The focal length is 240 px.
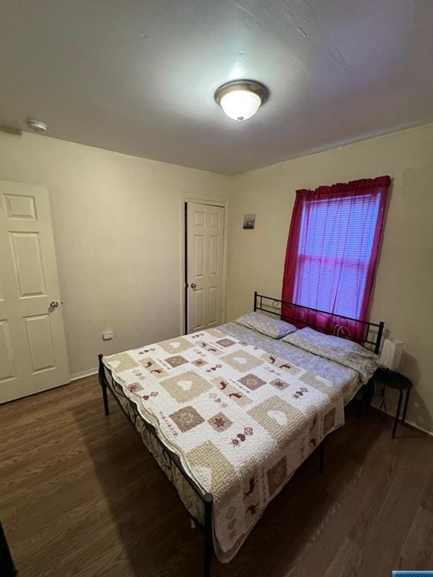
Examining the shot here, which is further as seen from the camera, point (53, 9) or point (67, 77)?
point (67, 77)

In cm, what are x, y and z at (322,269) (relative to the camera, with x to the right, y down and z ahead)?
(117, -21, 267)

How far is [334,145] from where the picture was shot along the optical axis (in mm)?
2435

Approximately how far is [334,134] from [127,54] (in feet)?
5.77

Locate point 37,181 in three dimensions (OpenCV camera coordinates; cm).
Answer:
(-171, -102, 230)

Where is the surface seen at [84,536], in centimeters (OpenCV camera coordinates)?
(-74, 138, 130)

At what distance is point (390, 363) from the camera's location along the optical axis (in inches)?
82.4

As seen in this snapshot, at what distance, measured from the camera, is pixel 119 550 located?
125 centimetres

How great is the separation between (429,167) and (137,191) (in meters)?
2.82

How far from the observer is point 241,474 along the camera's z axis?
3.56ft

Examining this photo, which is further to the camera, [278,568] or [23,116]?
[23,116]

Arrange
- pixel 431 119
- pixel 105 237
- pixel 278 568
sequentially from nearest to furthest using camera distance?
pixel 278 568, pixel 431 119, pixel 105 237

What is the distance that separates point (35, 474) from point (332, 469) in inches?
83.4

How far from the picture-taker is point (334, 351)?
7.12ft

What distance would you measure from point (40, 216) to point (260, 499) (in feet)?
9.15

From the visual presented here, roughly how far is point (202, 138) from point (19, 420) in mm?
3074

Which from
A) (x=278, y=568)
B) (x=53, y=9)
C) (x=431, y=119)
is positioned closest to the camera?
(x=53, y=9)

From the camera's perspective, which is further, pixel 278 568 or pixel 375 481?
pixel 375 481

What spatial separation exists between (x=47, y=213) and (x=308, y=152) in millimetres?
2742

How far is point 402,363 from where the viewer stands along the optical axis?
87.0 inches

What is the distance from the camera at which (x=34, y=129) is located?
83.1 inches

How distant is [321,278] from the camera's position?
2.69 meters

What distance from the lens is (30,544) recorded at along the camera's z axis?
1.26 meters
